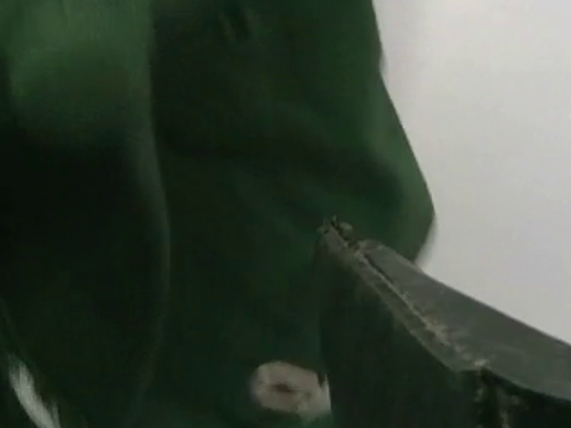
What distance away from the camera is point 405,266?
0.119 metres

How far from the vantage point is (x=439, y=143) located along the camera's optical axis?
653 mm

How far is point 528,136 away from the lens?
0.579m

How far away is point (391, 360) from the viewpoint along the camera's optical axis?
4.14 inches

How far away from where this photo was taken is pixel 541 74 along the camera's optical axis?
1.858 ft

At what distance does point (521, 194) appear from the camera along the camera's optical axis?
0.585 metres

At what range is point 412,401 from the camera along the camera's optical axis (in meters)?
0.097

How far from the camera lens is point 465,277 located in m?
0.632

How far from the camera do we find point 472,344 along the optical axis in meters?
0.090

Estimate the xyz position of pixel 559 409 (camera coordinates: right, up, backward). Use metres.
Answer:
(0.020, -0.014, -0.064)
